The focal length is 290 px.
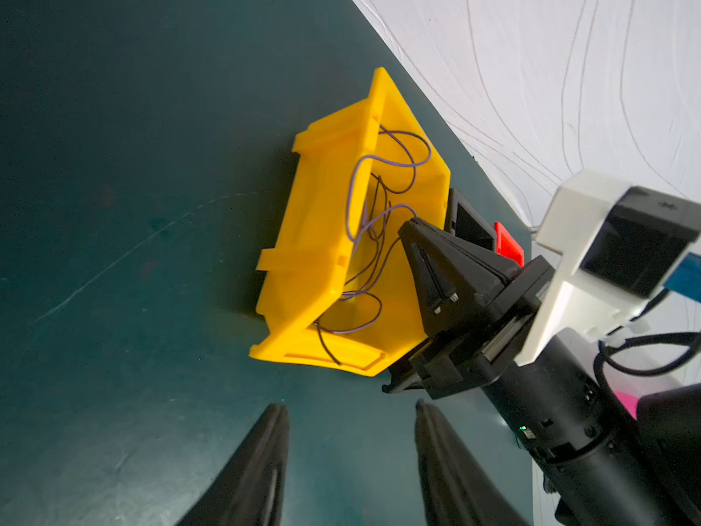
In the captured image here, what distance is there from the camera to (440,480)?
0.07 m

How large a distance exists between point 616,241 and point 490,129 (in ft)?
1.46

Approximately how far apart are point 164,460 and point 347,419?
0.478ft

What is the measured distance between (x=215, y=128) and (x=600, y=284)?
0.729ft

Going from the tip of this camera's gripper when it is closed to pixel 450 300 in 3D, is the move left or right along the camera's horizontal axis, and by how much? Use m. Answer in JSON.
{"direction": "right", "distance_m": 0.062}

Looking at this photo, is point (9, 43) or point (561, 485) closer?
point (9, 43)

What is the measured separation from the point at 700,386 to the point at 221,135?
0.29 m

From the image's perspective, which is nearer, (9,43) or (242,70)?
(9,43)

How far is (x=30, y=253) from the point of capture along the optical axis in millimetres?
131

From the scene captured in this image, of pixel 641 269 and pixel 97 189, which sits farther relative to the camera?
pixel 97 189

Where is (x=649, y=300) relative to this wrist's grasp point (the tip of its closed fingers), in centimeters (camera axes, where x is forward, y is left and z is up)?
(1.1, -10.9, 3.5)

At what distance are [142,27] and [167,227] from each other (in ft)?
0.35

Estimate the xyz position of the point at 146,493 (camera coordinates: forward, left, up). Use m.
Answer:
(0.159, 0.108, -0.113)

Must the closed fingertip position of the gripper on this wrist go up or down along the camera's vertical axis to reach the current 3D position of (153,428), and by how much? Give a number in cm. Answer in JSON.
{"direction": "down", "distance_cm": 3.6}

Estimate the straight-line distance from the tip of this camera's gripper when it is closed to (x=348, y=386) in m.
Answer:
0.18

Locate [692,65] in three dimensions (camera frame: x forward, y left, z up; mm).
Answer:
(336, -402, 218)

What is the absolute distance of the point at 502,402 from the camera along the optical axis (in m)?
0.17

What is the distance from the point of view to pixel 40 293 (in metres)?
0.13

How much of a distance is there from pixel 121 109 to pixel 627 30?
481 mm

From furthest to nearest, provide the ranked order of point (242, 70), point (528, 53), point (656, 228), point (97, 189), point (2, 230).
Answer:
point (528, 53), point (242, 70), point (97, 189), point (2, 230), point (656, 228)

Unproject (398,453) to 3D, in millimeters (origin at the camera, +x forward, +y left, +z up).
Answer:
(321, -52, -190)

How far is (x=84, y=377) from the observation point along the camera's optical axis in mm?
143

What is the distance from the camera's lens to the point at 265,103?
0.22 metres

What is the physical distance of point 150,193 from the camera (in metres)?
0.17

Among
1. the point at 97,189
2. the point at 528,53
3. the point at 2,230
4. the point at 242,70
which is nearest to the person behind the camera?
the point at 2,230

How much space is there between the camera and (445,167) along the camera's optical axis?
256 mm

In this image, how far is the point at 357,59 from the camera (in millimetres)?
299
